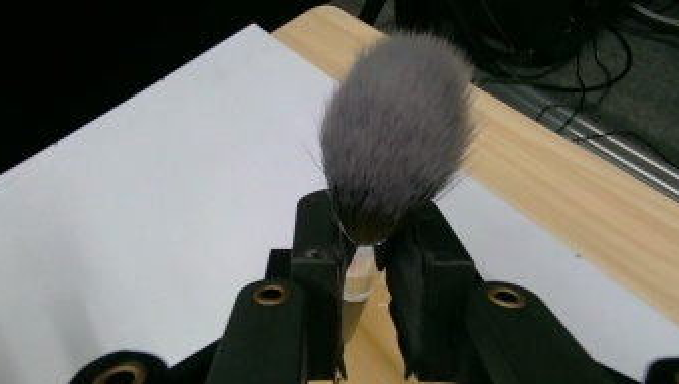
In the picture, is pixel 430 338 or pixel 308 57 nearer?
pixel 430 338

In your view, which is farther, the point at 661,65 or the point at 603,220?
the point at 661,65

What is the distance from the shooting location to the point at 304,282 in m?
0.076

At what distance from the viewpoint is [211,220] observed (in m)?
0.350

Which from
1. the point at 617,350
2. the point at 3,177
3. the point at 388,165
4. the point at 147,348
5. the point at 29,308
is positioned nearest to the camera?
the point at 388,165

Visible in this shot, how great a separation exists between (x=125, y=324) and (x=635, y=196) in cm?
39.3

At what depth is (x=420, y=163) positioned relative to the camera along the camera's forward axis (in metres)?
0.075

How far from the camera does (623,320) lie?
0.883 feet

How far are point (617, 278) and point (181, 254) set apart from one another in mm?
316

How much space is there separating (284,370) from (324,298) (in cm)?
2.3

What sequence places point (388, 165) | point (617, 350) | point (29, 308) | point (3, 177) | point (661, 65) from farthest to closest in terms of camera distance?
point (661, 65), point (3, 177), point (29, 308), point (617, 350), point (388, 165)

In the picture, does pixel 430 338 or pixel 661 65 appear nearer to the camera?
pixel 430 338

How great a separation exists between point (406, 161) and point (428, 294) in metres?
0.023

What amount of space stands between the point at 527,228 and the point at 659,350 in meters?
0.100

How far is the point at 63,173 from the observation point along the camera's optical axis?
1.317ft

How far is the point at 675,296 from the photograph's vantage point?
29.7 cm

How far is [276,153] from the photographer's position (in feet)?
1.251

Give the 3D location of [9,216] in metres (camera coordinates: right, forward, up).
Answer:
(-0.299, 0.379, -0.022)

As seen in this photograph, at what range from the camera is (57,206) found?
0.380 metres

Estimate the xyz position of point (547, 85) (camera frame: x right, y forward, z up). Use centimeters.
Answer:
(63.2, 135.7, 32.5)

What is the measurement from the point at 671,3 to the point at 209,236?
1.743 meters

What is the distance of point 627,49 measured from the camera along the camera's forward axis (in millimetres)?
1395

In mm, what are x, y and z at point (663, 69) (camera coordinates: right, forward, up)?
(959, 1331, 363)
